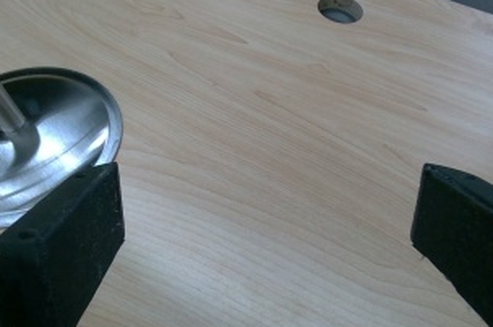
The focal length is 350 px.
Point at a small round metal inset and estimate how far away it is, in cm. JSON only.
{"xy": [341, 8], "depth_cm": 38.2}
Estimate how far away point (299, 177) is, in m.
0.266
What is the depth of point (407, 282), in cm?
22.8
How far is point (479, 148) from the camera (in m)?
0.290
